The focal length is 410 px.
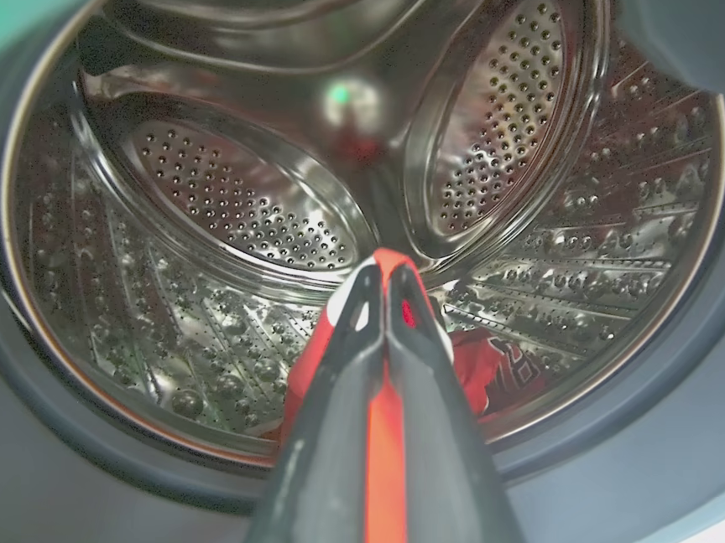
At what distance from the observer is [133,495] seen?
195 mm

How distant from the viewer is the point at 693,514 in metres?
0.195

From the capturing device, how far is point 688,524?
198mm

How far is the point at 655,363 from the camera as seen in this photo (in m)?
0.248

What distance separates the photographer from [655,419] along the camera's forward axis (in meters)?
0.233

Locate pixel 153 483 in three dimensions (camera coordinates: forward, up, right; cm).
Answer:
(20.8, -10.1, -9.9)

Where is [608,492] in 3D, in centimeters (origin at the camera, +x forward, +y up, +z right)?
(23.4, -12.9, 14.3)

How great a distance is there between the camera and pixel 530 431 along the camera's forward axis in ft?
0.964

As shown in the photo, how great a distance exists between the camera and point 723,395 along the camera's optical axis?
7.75 inches

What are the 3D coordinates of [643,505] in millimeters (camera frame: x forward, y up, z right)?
(215, -128, 152)

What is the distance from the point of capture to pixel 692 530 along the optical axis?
0.650 ft

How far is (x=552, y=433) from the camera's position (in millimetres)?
282
